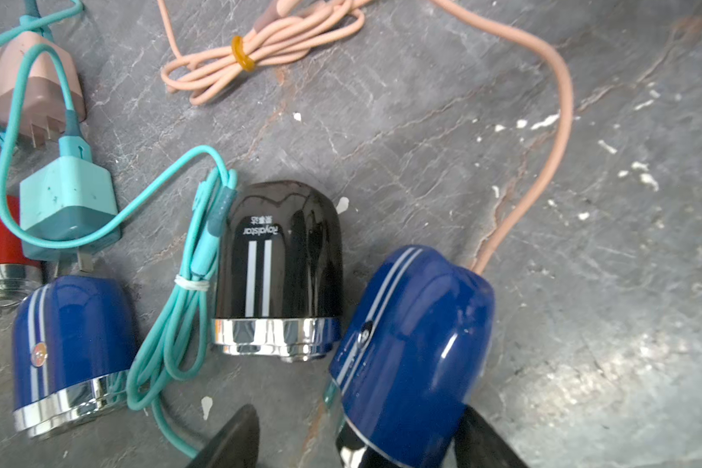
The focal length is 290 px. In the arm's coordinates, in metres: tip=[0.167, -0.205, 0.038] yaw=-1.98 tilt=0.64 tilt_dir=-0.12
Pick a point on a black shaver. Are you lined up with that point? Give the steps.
Black shaver: pixel (279, 271)
Going straight down, the gripper lands at: (357, 414)
Gap right in the image ≈ -0.032 m
Gap up in the image ≈ 0.045 m
Image right, in the arm's axes = (cos(yaw), sin(yaw)) = (cos(-1.98), sin(-1.98)) = (-0.398, -0.917)
Image up, in the arm's axes = (-sin(yaw), cos(yaw)) = (0.917, -0.398)
Move = gap right × image right + gap up × image up = -0.032 × (-0.398, -0.917) + 0.045 × (0.917, -0.398) = (0.054, 0.011) m
New position = tip + move = (0.167, -0.205) + (0.054, 0.011) = (0.221, -0.194) m
Distance to move = √(0.054² + 0.011²) = 0.055 m
Lined up (within 0.02 m)? 0.055 ≥ 0.02, so no
